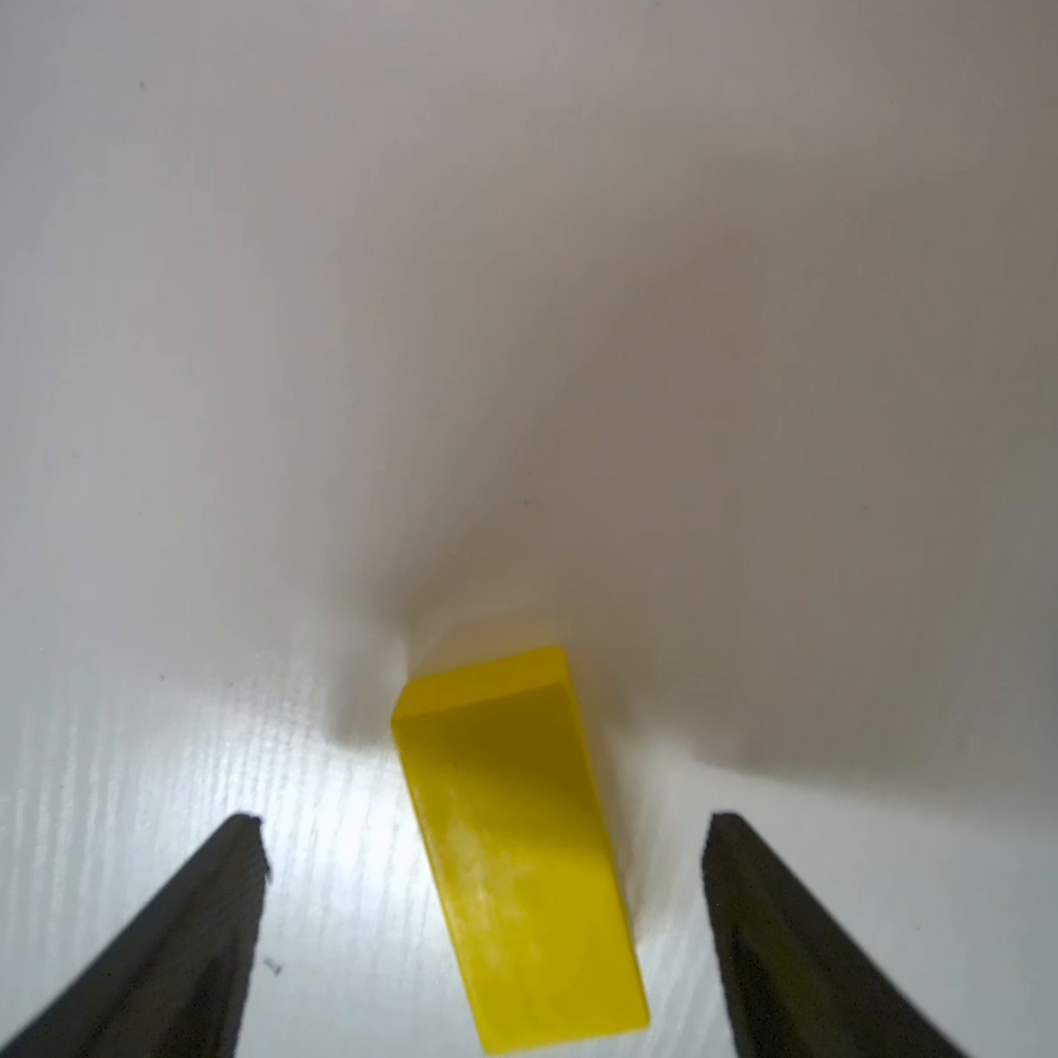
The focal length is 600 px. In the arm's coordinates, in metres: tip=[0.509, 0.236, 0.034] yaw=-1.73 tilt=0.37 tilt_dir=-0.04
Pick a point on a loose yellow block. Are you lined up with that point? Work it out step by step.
Loose yellow block: pixel (515, 842)
Spot straight below the gripper: (478, 841)
Offset right in the picture ~ 0.006 m
Offset up in the picture ~ 0.000 m
Picture right, in the arm's axes = (cos(yaw), sin(yaw)) = (cos(-1.73), sin(-1.73)) = (-0.159, -0.987)
Picture up, in the arm's axes = (-sin(yaw), cos(yaw)) = (0.987, -0.159)
Move = offset right * picture right + offset up * picture up = 0.006 * (-0.159, -0.987) + 0.000 * (0.987, -0.159) = (-0.001, -0.006) m
New position = tip + move = (0.509, 0.236) + (-0.001, -0.006) = (0.508, 0.230) m
Length of the move = sqrt((-0.001)**2 + (-0.006)**2) = 0.006 m
Lined up (within 0.02 m)? 0.006 < 0.02, so yes
